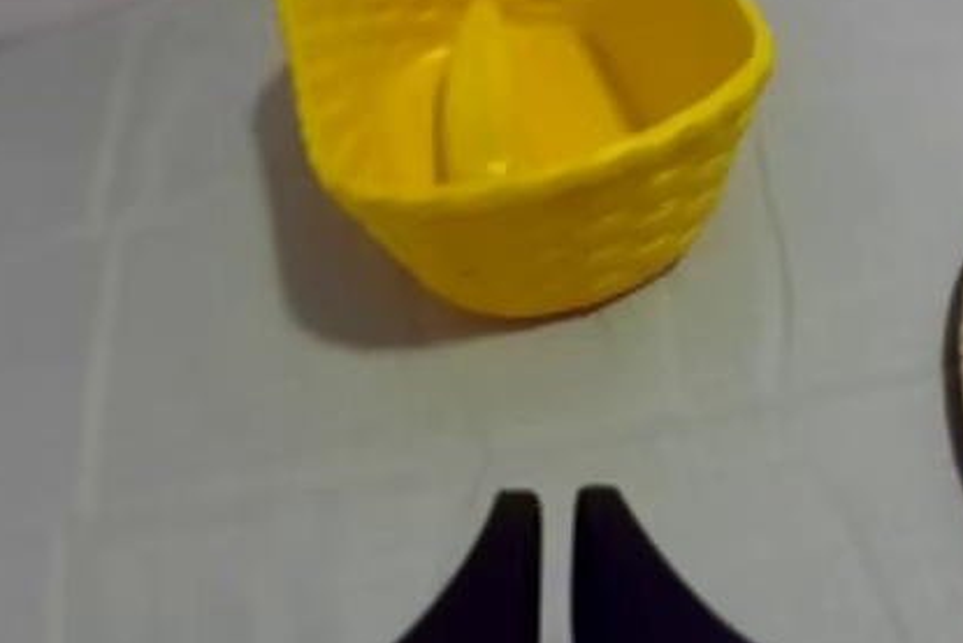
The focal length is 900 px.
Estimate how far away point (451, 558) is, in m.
0.364
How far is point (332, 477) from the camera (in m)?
0.389
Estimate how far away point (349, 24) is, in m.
0.454
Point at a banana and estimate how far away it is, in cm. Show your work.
Position in the image: (481, 94)
Opposite edges: (445, 90), (514, 88)
Size in the image = √((514 - 445)² + (90 - 88)²) = 69 px
Actual size ≈ 3.9 cm
Distance = focal length · actual size / size in the image = 900 · 3.9 / 69 = 50.9 cm
